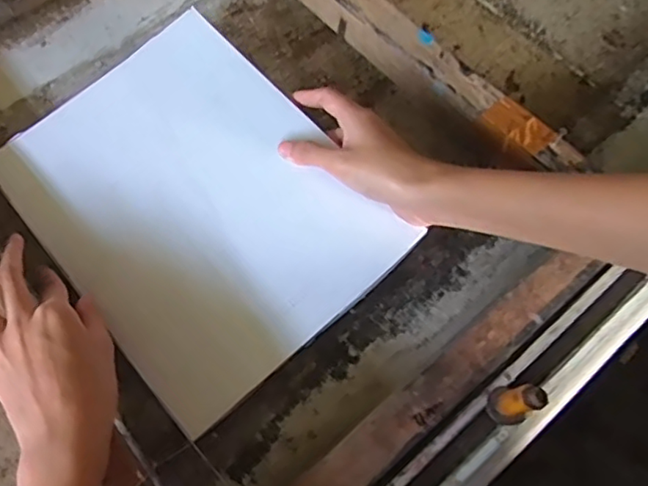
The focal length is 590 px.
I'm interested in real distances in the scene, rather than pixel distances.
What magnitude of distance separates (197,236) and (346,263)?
10.8cm

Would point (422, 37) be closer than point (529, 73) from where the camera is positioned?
Yes

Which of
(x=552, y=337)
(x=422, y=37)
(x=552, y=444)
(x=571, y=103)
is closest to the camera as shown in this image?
(x=552, y=337)

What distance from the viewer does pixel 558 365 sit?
1.387ft

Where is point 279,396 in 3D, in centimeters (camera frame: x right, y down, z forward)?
(-3.4, 10.5, 41.2)

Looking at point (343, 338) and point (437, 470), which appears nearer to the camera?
point (437, 470)

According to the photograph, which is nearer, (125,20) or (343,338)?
(343,338)

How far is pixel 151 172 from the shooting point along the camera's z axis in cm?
43.0

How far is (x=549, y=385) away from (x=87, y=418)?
0.951 ft

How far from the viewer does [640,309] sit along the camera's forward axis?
43.1cm

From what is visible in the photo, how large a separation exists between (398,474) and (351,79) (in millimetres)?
326

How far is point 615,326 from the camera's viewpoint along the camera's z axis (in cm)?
43.6

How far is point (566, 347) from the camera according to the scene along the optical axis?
0.429 metres

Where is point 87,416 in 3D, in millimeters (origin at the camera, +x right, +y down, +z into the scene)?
(-129, 95, 305)

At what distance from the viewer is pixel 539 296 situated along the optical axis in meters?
0.416

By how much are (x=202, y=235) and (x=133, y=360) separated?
0.100 m

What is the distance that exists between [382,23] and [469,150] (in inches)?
4.92

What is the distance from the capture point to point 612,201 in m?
0.358

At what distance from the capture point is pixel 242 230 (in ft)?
1.385

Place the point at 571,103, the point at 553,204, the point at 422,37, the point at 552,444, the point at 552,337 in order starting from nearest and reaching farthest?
1. the point at 553,204
2. the point at 552,337
3. the point at 422,37
4. the point at 571,103
5. the point at 552,444

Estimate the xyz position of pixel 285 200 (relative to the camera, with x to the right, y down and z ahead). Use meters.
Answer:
(-0.031, -0.032, 0.433)

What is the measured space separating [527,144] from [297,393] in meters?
0.247

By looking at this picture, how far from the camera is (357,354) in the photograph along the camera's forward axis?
0.432 meters
